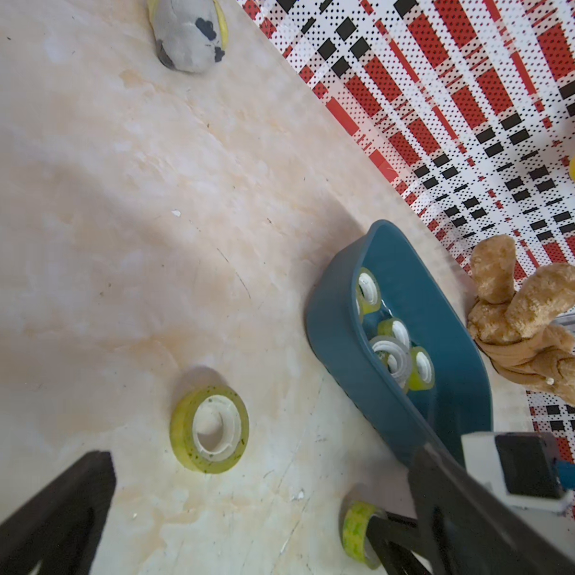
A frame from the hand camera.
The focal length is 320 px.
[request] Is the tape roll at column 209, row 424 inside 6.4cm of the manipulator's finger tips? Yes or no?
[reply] no
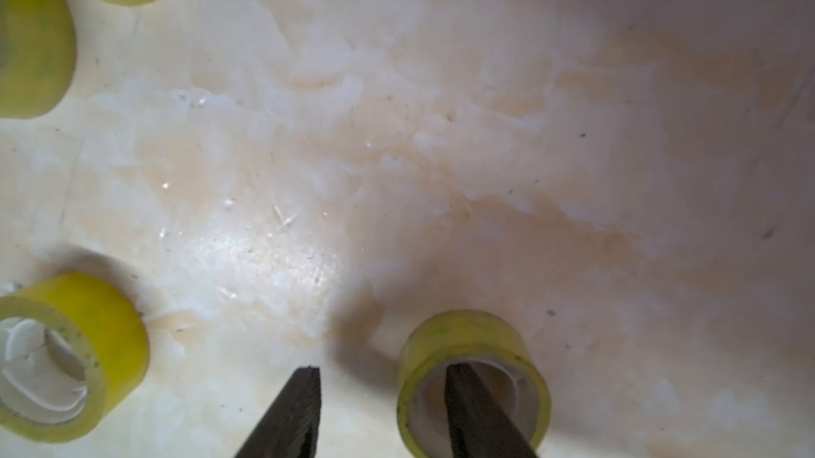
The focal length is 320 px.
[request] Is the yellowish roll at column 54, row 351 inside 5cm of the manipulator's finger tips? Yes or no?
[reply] no
